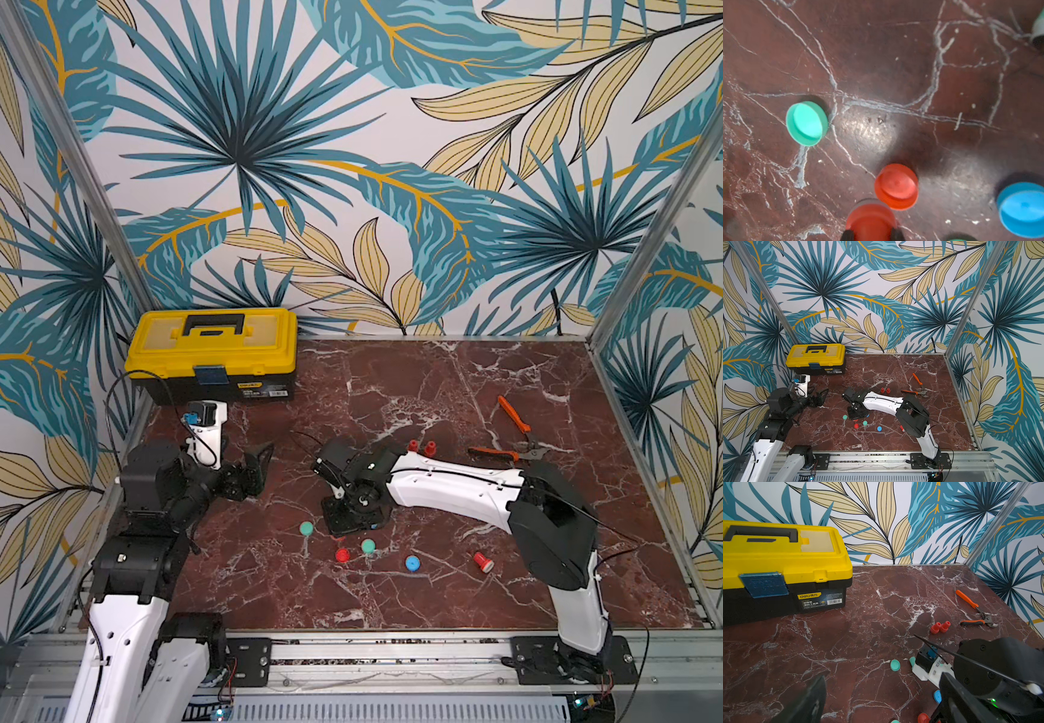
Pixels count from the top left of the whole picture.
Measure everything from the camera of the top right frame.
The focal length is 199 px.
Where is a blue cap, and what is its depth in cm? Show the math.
Position in the image: (1031, 209)
Edge pixels: (1024, 182), (1037, 237)
Size in the image = sqrt((1037 - 1024)^2 + (237 - 182)^2) = 57 px
True size ≈ 2.8 cm
Depth = focal length * true size / size in the image = 199 * 2.8 / 57 = 9.8 cm
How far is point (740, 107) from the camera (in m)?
0.15
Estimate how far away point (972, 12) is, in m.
0.09
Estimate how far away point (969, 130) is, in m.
0.10
